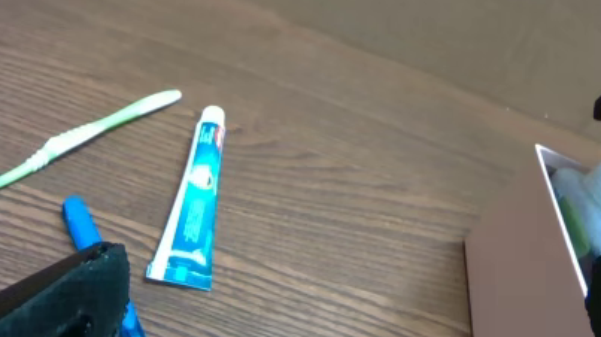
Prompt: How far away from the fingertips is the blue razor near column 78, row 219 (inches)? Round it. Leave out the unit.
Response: 9

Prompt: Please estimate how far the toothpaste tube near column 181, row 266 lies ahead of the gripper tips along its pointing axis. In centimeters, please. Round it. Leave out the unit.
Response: 12

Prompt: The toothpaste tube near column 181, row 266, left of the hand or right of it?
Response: left

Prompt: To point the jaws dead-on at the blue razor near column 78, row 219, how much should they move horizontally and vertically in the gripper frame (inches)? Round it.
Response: left: 6, down: 4

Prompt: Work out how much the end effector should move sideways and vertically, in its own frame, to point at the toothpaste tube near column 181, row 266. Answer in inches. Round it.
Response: left: 4, down: 5

